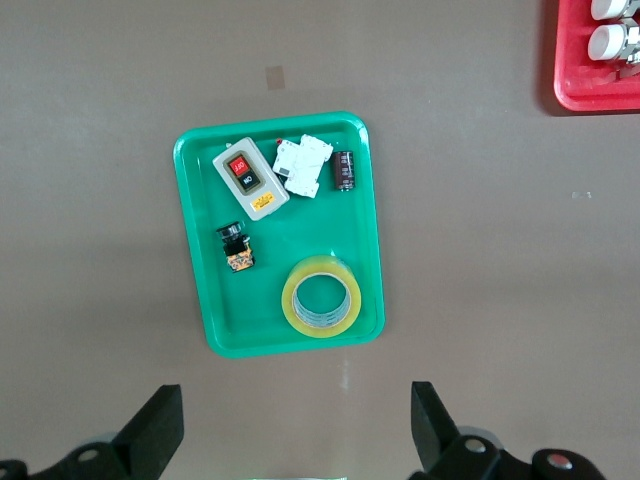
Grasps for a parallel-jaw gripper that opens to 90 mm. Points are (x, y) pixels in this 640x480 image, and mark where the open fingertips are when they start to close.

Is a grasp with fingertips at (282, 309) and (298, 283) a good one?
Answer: No

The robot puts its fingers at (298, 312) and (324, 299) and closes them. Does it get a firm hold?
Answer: No

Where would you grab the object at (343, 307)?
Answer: [[276, 296], [303, 294]]

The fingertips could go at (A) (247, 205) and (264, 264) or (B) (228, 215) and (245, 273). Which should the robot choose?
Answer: B

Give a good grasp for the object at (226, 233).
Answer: [[220, 249], [257, 239]]

